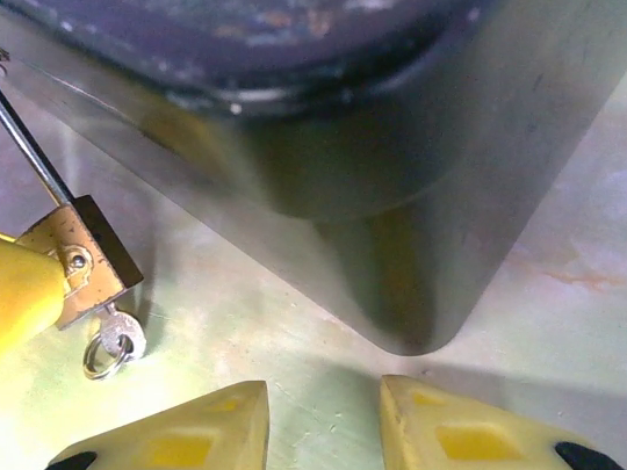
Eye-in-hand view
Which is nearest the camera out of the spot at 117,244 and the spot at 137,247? Going with the spot at 117,244.
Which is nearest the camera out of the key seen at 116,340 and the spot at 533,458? Going with the spot at 533,458.
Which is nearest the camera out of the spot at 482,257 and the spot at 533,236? Going with the spot at 482,257.
